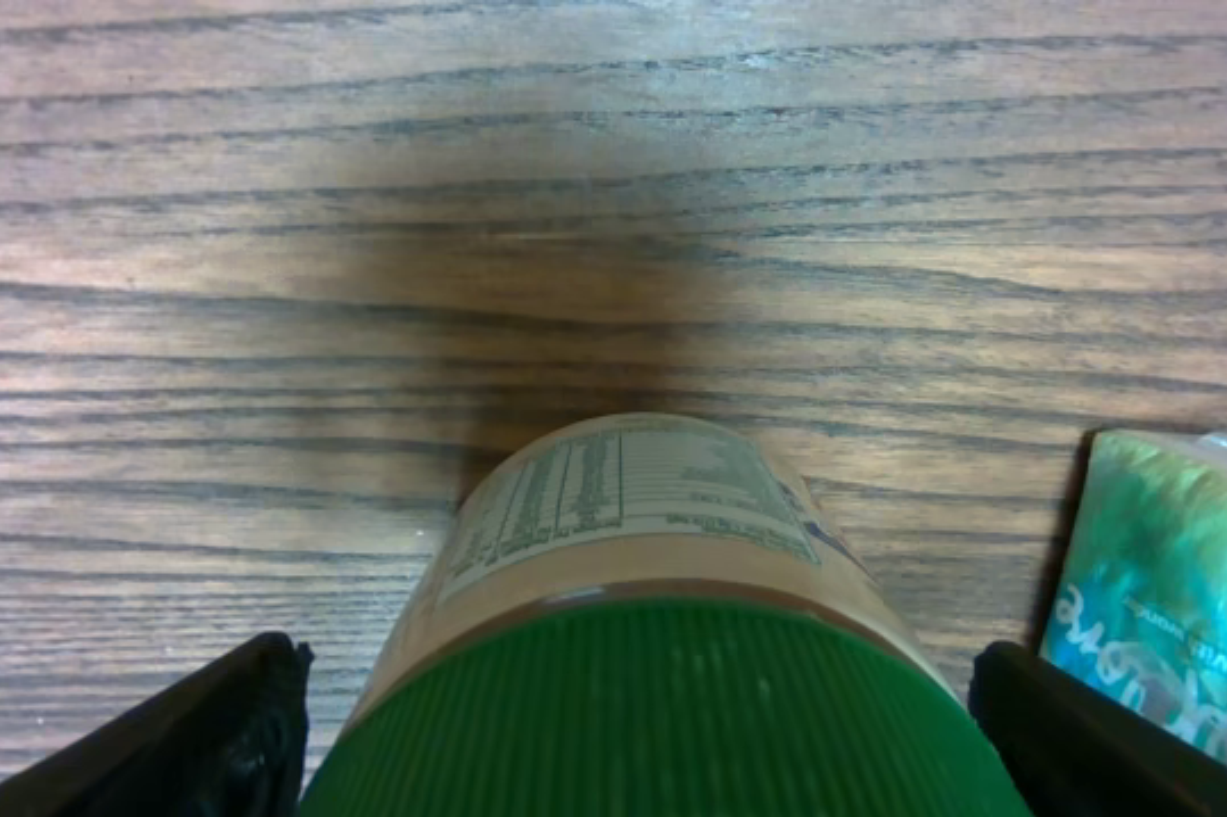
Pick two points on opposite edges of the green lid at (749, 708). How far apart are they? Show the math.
Physical size ≈ 4.6 cm
Edges: (373, 710), (958, 707)
Apparent size = √((958 − 373)² + (710 − 707)²) = 585 px
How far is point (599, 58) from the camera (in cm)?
10.6
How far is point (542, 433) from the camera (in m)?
0.118
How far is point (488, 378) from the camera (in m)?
0.116
